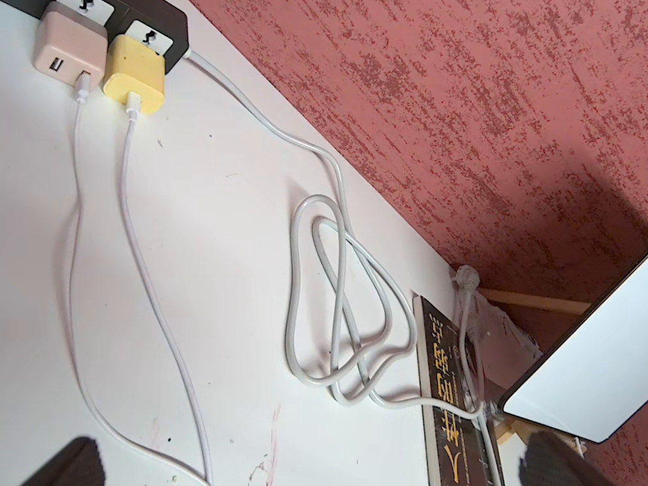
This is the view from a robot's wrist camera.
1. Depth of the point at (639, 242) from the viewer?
64.6 cm.
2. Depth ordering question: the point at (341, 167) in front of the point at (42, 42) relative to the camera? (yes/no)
No.
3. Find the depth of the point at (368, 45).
47.5 cm.
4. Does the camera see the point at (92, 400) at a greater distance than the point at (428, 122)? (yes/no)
No.
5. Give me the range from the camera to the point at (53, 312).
24.0 cm.
